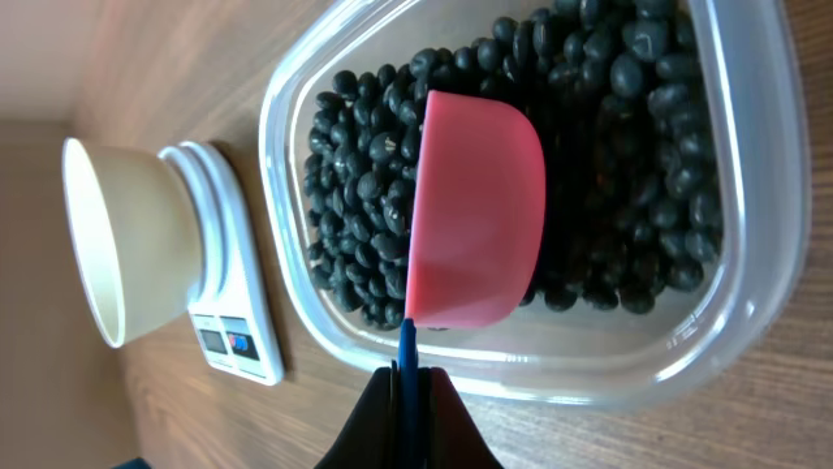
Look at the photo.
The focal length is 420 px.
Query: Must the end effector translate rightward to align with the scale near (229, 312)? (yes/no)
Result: no
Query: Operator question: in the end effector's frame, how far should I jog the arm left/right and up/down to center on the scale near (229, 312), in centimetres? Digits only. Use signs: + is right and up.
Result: (-16.1, -14.4)
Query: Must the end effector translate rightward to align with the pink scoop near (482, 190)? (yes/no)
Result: yes
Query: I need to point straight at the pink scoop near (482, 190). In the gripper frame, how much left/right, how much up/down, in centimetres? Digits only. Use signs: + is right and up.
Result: (1.8, 3.6)
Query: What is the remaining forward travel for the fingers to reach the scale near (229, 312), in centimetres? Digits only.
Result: 23.3
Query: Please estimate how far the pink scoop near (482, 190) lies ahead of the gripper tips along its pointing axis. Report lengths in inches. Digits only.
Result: 1.3
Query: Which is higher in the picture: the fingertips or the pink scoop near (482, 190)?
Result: the pink scoop near (482, 190)
